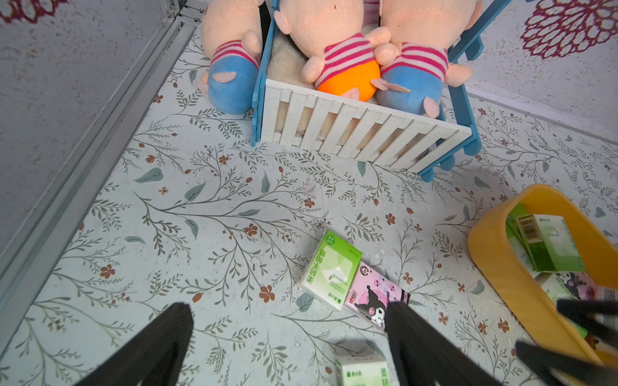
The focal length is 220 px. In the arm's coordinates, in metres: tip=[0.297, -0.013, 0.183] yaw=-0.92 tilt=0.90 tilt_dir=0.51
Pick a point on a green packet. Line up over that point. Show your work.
Green packet: at (331, 268)
Going straight down, the gripper lands at: (268, 301)
Gap right in the image ≈ 0.072 m
Gap up in the image ≈ 0.033 m
Image right, in the arm's axes = (cos(yaw), sin(yaw)) = (cos(-0.92), sin(-0.92)) = (0.606, -0.796)
Image up, in the arm's axes = (-sin(yaw), cos(yaw)) = (0.796, 0.606)
Move = gap right × image right + gap up × image up = 0.072 × (0.606, -0.796) + 0.033 × (0.796, 0.606) = (0.070, -0.037) m
New position = tip + move = (0.297, -0.013) + (0.070, -0.037) = (0.367, -0.050) m
Length of the move = √(0.070² + (-0.037)²) = 0.079 m
Lined up to begin with (within 0.02 m)? 0.079 ≥ 0.02, so no
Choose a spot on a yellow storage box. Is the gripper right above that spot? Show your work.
Yellow storage box: at (531, 304)
Going straight down, the gripper lands at: (268, 301)
Gap right in the image ≈ 0.317 m
Gap up in the image ≈ -0.004 m
Image right, in the arm's axes = (cos(yaw), sin(yaw)) = (cos(-0.92), sin(-0.92)) = (0.606, -0.796)
Image up, in the arm's axes = (-sin(yaw), cos(yaw)) = (0.796, 0.606)
Move = gap right × image right + gap up × image up = 0.317 × (0.606, -0.796) + (-0.004) × (0.796, 0.606) = (0.189, -0.255) m
New position = tip + move = (0.297, -0.013) + (0.189, -0.255) = (0.486, -0.268) m
Length of the move = √(0.189² + (-0.255)²) = 0.317 m
Lined up (within 0.02 m)? 0.317 ≥ 0.02, so no
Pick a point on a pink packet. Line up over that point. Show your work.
Pink packet: at (374, 291)
Going straight down, the gripper lands at: (268, 301)
Gap right in the image ≈ 0.123 m
Gap up in the image ≈ 0.010 m
Image right, in the arm's axes = (cos(yaw), sin(yaw)) = (cos(-0.92), sin(-0.92)) = (0.606, -0.796)
Image up, in the arm's axes = (-sin(yaw), cos(yaw)) = (0.796, 0.606)
Move = gap right × image right + gap up × image up = 0.123 × (0.606, -0.796) + 0.010 × (0.796, 0.606) = (0.082, -0.092) m
New position = tip + move = (0.297, -0.013) + (0.082, -0.092) = (0.379, -0.105) m
Length of the move = √(0.082² + (-0.092)²) = 0.123 m
Lined up to begin with (within 0.02 m)? 0.123 ≥ 0.02, so no
